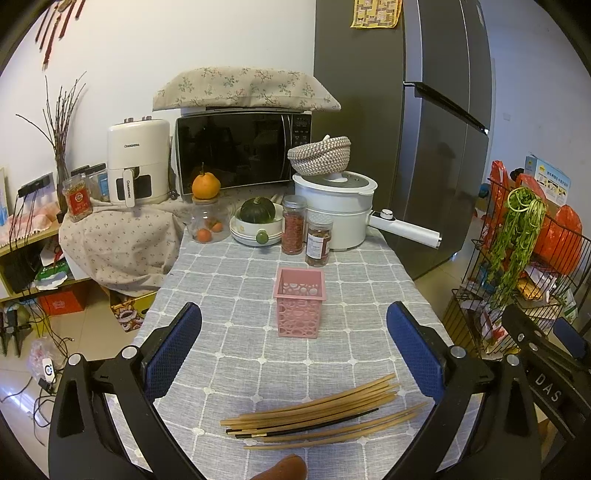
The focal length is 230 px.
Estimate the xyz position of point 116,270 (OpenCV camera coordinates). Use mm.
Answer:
(-619, 99, 605)

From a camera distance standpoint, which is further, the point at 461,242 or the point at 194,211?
the point at 461,242

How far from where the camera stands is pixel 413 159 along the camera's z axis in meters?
0.598

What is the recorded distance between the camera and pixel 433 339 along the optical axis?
0.073 m

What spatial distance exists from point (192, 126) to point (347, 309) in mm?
634

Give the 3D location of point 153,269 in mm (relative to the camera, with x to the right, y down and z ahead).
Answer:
(-498, 98, 687)

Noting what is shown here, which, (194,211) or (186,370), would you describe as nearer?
(186,370)

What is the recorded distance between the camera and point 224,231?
2.232ft

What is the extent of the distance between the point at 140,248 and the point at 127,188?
8.01 inches

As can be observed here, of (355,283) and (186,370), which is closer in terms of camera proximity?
(186,370)

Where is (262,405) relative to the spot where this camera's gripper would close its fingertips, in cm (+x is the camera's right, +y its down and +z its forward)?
(-4.5, 19.5, 12.5)

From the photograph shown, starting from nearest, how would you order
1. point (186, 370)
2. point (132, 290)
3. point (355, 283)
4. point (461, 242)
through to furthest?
point (186, 370), point (355, 283), point (132, 290), point (461, 242)

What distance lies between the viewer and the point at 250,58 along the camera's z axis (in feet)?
2.526

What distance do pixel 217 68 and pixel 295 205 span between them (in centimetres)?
47.7

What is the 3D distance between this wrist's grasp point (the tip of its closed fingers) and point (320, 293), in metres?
0.224

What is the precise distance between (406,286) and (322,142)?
1.331ft

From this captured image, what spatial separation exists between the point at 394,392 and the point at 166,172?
86.2cm

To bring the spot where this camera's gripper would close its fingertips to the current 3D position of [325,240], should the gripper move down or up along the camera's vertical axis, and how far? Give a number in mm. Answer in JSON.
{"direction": "up", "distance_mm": 37}

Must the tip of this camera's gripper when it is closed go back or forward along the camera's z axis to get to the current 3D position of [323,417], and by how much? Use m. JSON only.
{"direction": "forward", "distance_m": 0.107}

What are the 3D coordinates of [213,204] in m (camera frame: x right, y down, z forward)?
(-0.232, -0.106, 0.612)

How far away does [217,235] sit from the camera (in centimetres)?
66.5

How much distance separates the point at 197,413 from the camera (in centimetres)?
22.9

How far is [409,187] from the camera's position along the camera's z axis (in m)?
0.640

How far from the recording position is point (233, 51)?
2.356 ft

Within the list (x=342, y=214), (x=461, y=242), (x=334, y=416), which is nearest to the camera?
(x=334, y=416)

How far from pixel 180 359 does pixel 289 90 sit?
75.5 centimetres

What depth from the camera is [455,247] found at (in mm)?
1119
